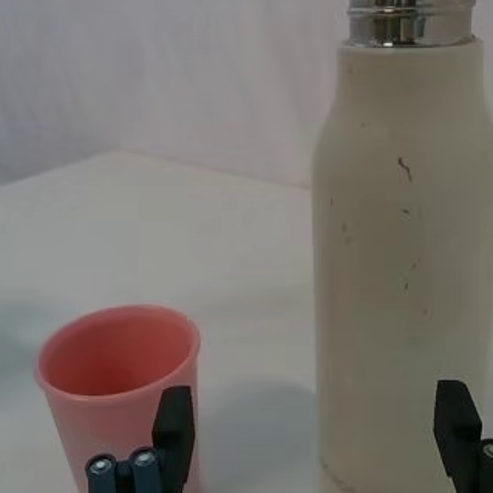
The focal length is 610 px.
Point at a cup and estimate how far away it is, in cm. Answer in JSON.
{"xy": [105, 367], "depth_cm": 28.1}
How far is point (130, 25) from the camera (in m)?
0.733
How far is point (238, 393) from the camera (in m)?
0.351
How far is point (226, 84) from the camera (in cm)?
67.4
